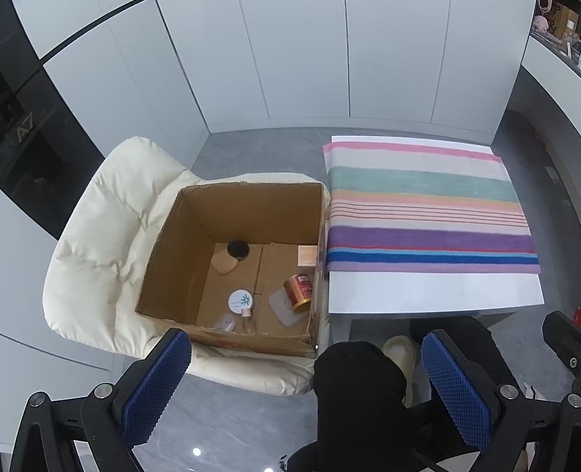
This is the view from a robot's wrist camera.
viewer distance to pixel (456, 50): 0.927 metres.
pixel (493, 95) behind pixel (156, 268) (depth): 0.573 metres.
pixel (391, 450) distance from lens: 0.289 metres.
distance between pixel (493, 95) and pixel (256, 233): 1.444 metres.
pixel (156, 268) → pixel (150, 155) length: 0.313 metres.
range to pixel (150, 155): 0.613 metres.
pixel (256, 233) depth from viewpoint: 0.656 metres.
pixel (283, 122) distance from lens: 1.571 metres.
